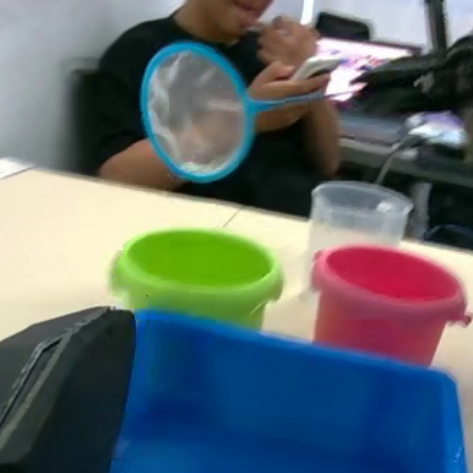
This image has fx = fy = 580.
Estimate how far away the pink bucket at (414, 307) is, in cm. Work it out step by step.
Physical span ~ 11.4 cm
Edges: (315, 286), (470, 320)
Apparent span = sqrt((470 - 315)**2 + (320 - 286)**2) = 159 px
Distance = focal length * physical span / apparent span = 580 * 11.4 / 159 = 41.6 cm
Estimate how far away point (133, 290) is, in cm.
37.3
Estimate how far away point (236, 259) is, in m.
0.468
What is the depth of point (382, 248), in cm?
48.9
